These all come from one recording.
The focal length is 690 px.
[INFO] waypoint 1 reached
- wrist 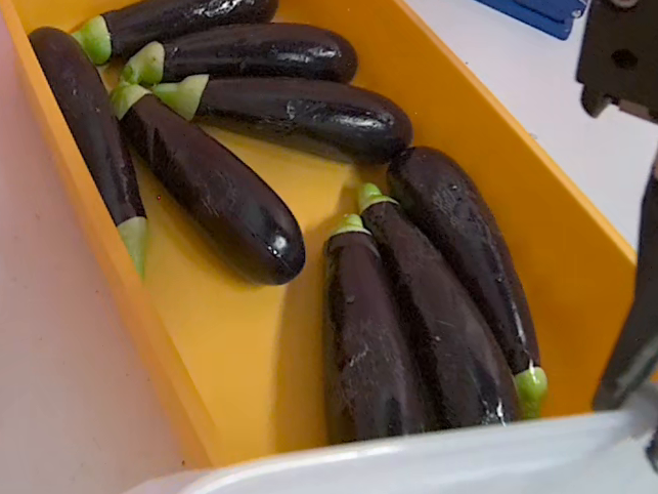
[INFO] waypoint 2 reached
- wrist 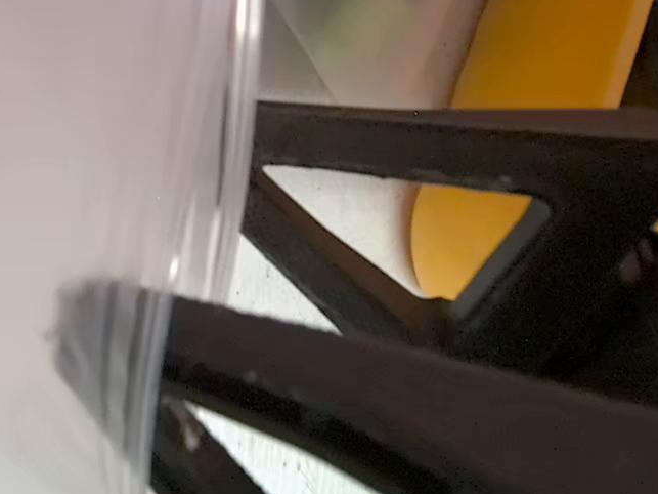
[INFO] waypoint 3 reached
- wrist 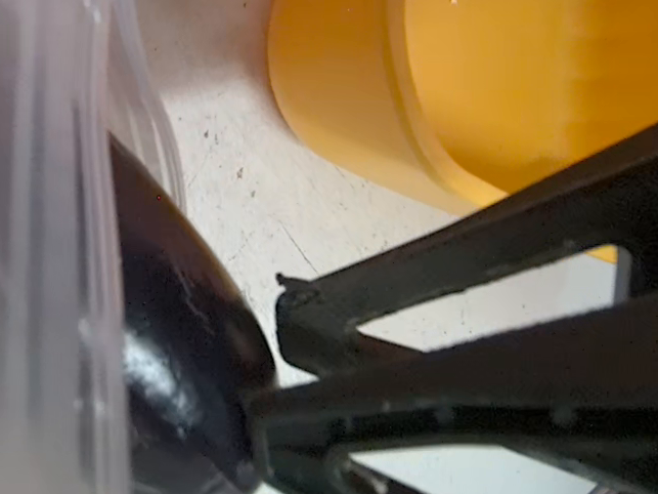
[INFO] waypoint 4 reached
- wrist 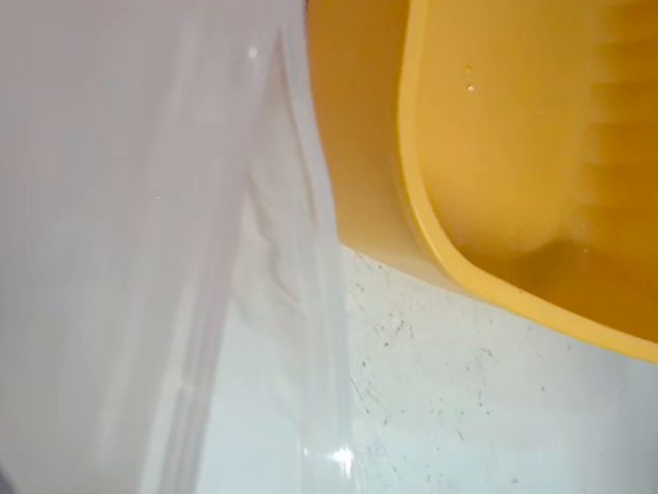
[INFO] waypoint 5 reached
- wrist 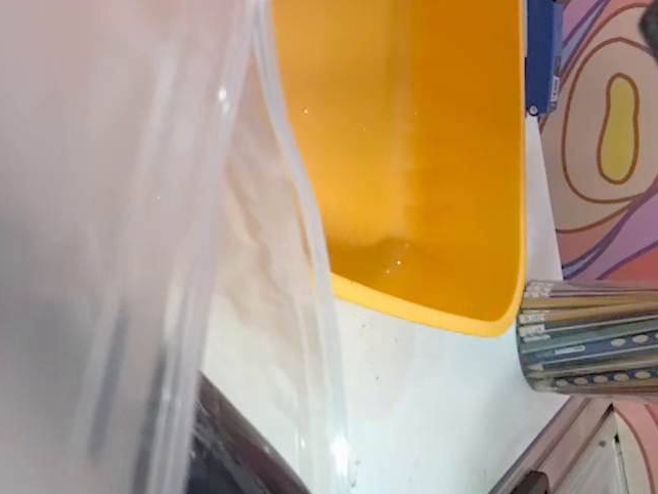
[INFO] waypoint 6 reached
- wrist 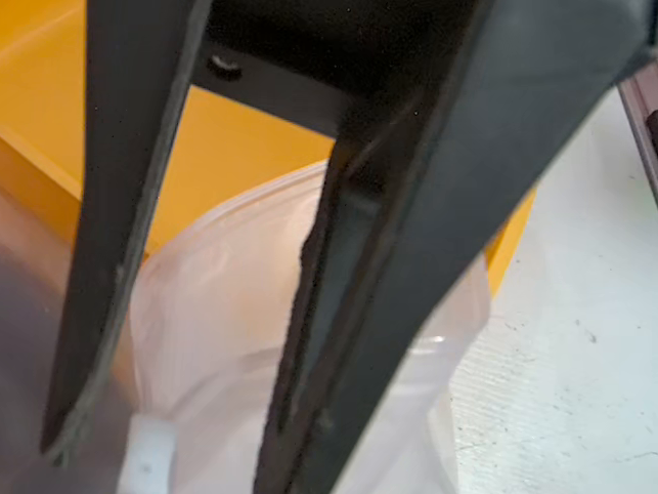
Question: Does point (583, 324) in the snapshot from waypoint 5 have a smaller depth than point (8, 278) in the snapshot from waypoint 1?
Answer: No

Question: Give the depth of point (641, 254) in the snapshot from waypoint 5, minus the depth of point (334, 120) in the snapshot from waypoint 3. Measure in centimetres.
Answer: 50.7

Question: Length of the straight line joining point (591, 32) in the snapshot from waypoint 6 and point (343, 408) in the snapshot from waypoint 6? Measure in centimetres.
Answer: 5.7

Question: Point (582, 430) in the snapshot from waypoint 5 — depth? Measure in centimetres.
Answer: 71.0

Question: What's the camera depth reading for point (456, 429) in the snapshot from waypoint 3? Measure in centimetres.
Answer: 11.6

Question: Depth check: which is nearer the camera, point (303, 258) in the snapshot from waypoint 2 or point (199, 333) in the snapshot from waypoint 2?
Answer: point (199, 333) in the snapshot from waypoint 2

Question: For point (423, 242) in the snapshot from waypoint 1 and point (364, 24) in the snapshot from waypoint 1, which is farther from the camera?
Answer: point (364, 24) in the snapshot from waypoint 1

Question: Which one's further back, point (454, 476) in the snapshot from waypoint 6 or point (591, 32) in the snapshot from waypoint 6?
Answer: point (454, 476) in the snapshot from waypoint 6

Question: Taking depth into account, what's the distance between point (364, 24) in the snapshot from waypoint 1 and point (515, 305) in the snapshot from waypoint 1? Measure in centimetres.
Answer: 19.0

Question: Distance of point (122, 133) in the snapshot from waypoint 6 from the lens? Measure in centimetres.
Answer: 8.9

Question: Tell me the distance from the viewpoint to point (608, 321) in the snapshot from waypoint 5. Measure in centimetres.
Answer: 58.8

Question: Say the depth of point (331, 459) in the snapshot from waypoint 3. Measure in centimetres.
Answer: 12.0

